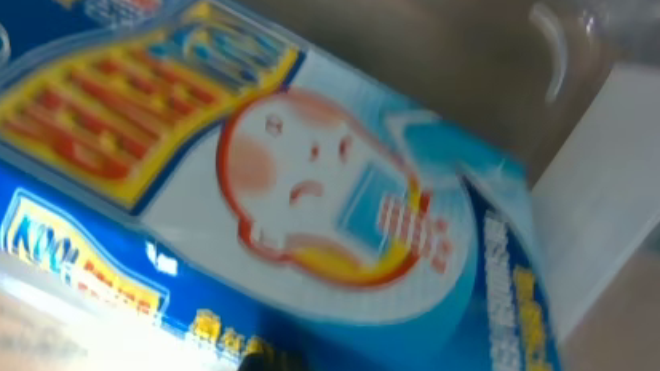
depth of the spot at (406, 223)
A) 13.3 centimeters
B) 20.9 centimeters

A) 13.3 centimeters

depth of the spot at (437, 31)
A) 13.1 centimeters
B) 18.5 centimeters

B) 18.5 centimeters

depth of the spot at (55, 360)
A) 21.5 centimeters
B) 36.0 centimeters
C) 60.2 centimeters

A) 21.5 centimeters

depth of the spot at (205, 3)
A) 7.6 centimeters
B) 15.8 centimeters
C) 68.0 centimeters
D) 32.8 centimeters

B) 15.8 centimeters

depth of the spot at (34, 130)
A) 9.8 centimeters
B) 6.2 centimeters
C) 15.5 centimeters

A) 9.8 centimeters

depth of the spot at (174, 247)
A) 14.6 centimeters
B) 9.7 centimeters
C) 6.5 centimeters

B) 9.7 centimeters

